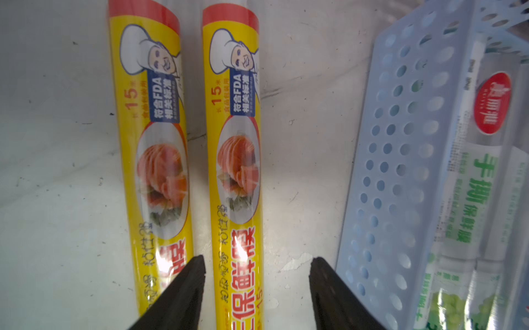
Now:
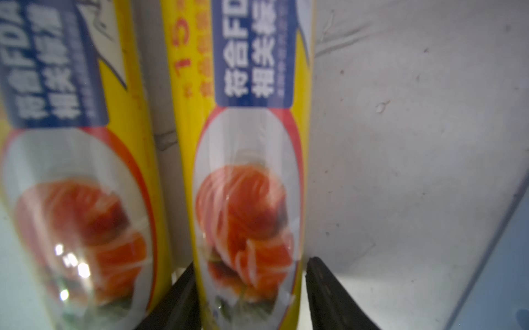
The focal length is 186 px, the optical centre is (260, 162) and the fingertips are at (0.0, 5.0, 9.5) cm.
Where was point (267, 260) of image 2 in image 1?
[248, 176]
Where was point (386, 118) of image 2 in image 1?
[293, 127]
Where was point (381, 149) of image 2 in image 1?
[293, 141]
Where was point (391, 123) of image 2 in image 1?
[295, 129]
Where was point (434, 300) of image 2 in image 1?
[331, 223]
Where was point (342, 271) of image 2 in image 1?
[284, 209]
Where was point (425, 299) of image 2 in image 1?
[327, 223]
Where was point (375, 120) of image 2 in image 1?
[289, 127]
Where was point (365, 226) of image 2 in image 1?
[291, 182]
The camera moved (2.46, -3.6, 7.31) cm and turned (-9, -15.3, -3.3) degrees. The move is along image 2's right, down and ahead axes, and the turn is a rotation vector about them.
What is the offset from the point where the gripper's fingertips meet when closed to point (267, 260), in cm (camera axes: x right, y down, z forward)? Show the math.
Same point in image 1: (248, 176)
Lens distortion: small
Corrected for the turn = (248, 176) rotated by (9, 15.3, 3.3) degrees = (298, 147)
Shift in y = 147 − 260 = -113 px
Pixels from centre = 147 − 162 = -15 px
Depth = (focal length × move down − pixels from centre × move ahead) ÷ shift = (186 × (-3.6) − (-15) × 7.31) ÷ (-113) = (-669.6 − (-109.65)) ÷ (-113) = -559.95 ÷ (-113) = 5.0 cm
Right of the camera = (x − centre x) × depth ÷ focal length = (267 − 260) × 5.0 ÷ 186 = 0.2 cm
Down from the camera = (y − centre y) × depth ÷ focal length = (260 − 162) × 5.0 ÷ 186 = 2.6 cm
Offset = (right, down, depth) − fingertips = (0.2, 2.6, 5.0) − (0.0, 5.0, 9.5) = (0.2, -2.4, -4.5) cm
Between the fingers? no
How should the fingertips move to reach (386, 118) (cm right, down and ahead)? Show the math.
Same point in image 1: (293, 127)
Lens distortion: small
Corrected for the turn = (293, 127) rotated by (9, 15.3, 3.3) degrees = (354, 94)
Shift in x = 354 − 386 = -32 px
Pixels from centre = 354 − 260 = 94 px
Depth = (focal length × move right − pixels from centre × move ahead) ÷ shift = (186 × 2.46 − 94 × 7.31) ÷ (-32) = (457.56 − 687.14) ÷ (-32) = -229.58 ÷ (-32) = 7.2 cm
Right of the camera = (x − centre x) × depth ÷ focal length = (386 − 260) × 7.2 ÷ 186 = 4.9 cm
Down from the camera = (y − centre y) × depth ÷ focal length = (118 − 162) × 7.2 ÷ 186 = -1.7 cm
Offset = (right, down, depth) − fingertips = (4.9, -1.7, 7.2) − (0.0, 5.0, 9.5) = (4.9, -6.7, -2.3) cm
Between the fingers? no
